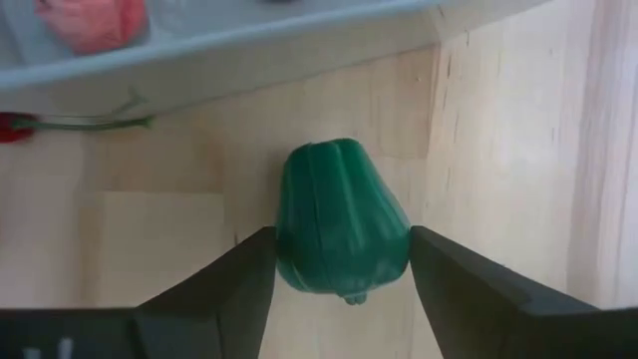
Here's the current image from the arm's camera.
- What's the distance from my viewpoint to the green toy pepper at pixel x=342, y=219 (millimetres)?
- 98 millimetres
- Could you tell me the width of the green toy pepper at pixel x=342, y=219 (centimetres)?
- 4.4 centimetres
